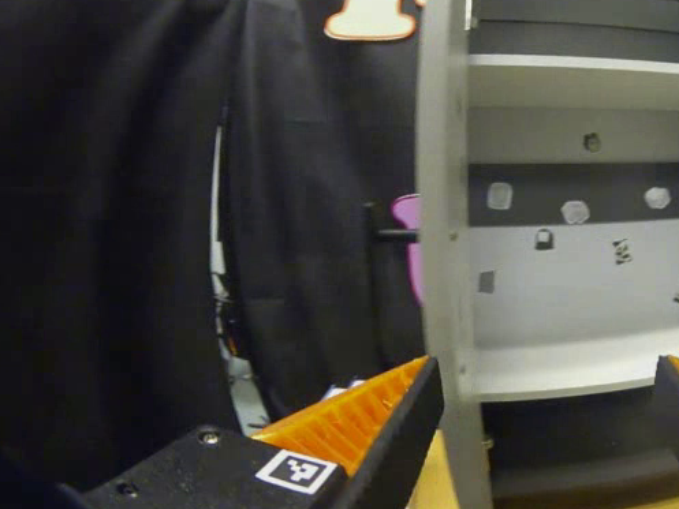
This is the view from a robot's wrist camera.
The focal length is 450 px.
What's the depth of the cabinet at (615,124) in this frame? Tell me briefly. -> I'd estimate 636 millimeters.
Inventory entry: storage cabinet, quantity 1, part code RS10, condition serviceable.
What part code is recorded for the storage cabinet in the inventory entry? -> The recorded part code is RS10.
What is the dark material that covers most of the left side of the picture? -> Black fabric
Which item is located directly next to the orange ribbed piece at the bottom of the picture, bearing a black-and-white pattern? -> A square black-and-white marker is next to the orange ribbed piece.
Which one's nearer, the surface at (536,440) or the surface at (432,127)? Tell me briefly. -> I'd say the surface at (432,127).
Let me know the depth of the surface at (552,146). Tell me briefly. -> The camera is 677 millimeters from the surface at (552,146).
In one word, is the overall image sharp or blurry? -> Blurry
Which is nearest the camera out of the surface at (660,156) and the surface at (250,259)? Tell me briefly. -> The surface at (660,156).
